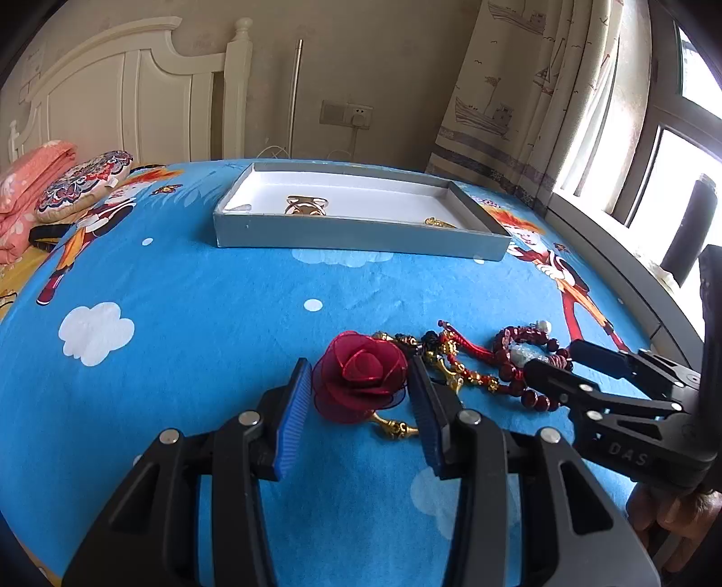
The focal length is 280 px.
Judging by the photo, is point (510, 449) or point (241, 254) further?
point (241, 254)

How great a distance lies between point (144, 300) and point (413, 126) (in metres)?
1.00

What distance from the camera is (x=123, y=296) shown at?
0.16 m

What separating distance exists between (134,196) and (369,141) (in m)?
0.82

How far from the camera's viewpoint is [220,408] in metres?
0.12

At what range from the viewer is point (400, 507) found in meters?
0.10

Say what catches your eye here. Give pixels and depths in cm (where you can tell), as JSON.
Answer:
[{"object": "gold ring", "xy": [304, 206]}, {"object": "red fabric rose", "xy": [363, 372], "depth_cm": 11.3}, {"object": "blue bedsheet", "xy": [181, 339], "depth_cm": 14.9}, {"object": "grey tray", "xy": [361, 234], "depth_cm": 23.7}]

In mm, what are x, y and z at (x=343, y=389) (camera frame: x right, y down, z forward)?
(-7, 38, 113)

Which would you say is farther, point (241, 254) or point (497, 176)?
point (497, 176)

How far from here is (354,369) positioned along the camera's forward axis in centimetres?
11.3

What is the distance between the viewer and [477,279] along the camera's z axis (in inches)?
9.82

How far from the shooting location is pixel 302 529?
8.7 centimetres

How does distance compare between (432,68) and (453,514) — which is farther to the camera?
(432,68)

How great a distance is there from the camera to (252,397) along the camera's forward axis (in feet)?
0.44

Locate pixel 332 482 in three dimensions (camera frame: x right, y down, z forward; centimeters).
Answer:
(-1.3, 8.5, 10.7)

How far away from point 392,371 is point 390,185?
0.33 metres

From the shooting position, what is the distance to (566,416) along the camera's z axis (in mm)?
144

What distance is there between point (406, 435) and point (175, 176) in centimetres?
45.5
